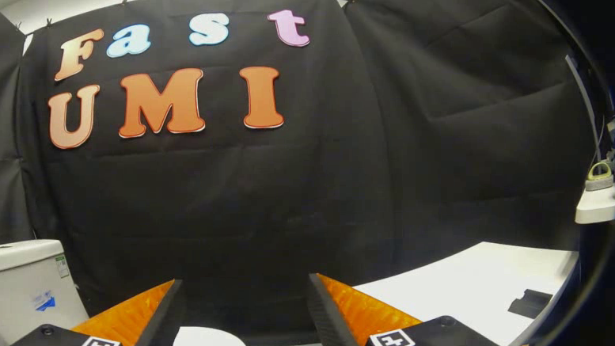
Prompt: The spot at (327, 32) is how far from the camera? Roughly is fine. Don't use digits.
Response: one hundred twenty-two centimetres

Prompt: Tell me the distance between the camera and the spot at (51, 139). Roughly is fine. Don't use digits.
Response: seventy-eight centimetres

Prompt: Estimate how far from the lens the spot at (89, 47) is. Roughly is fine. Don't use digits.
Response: eighty-four centimetres

